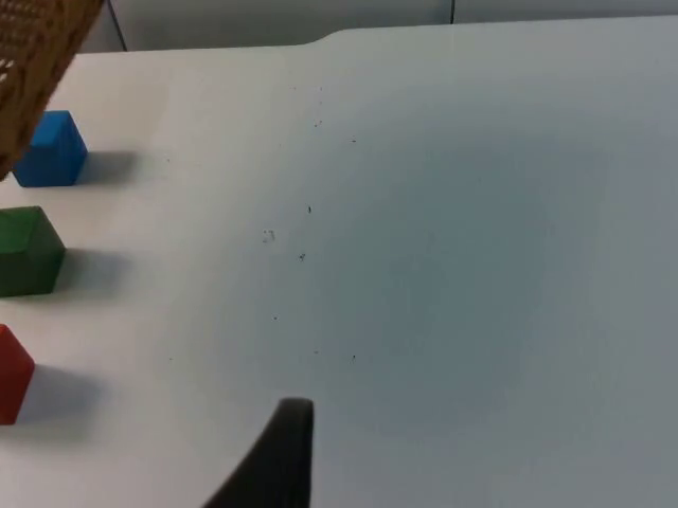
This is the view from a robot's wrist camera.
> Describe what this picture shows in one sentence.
A mostly empty pale tabletop with small dark specks has blue, green and red blocks along its left side, with part of a brown woven object in the top left corner and a dark gripper tip at the bottom.
> Give the depth of the blue cube located at (49, 150) relative to the camera. (in mm) Tell me briefly.
Looks like 570 millimetres.
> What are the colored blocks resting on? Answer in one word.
Table
> How far away from the viewer does the surface at (157, 269) sit? (in mm) Tell me briefly.
Somewhere near 528 millimetres.
> Please tell me the depth of the surface at (23, 217) as seen from the camera. (in mm) Answer in a sentence.
It's about 503 millimetres away.
